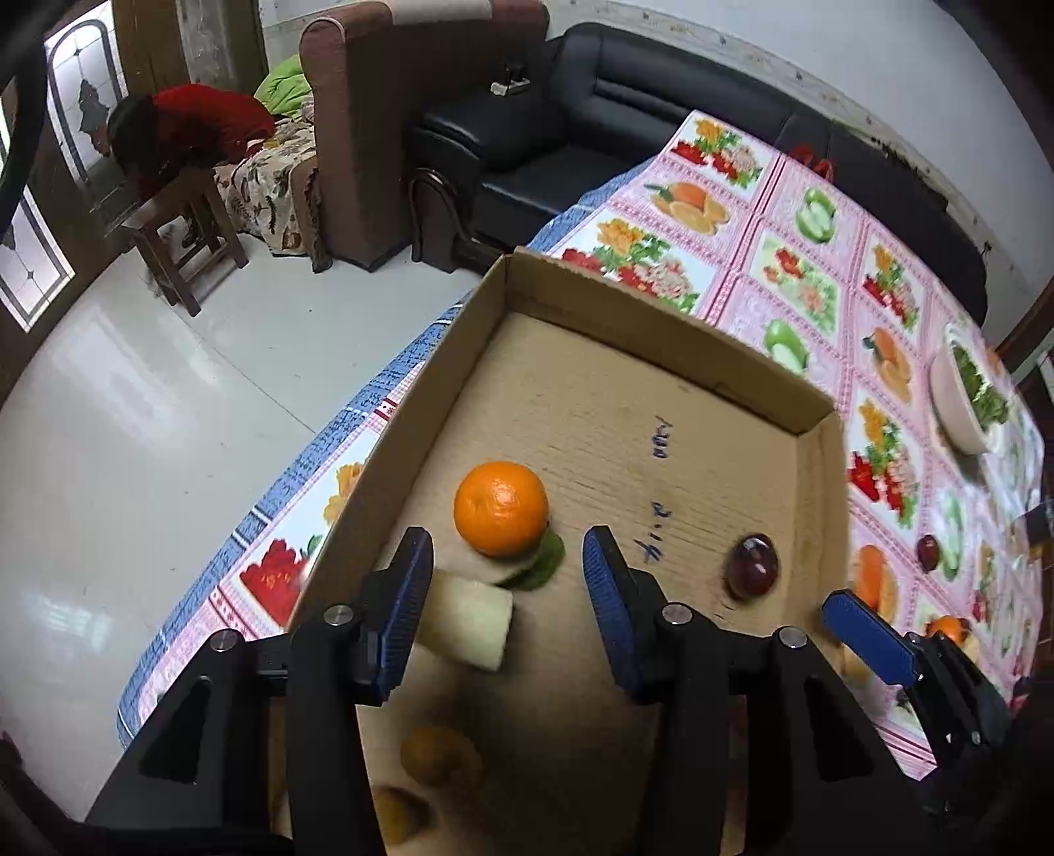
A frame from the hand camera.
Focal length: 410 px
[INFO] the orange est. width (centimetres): 3.4
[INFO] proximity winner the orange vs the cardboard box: orange
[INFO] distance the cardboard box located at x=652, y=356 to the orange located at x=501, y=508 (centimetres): 12.7
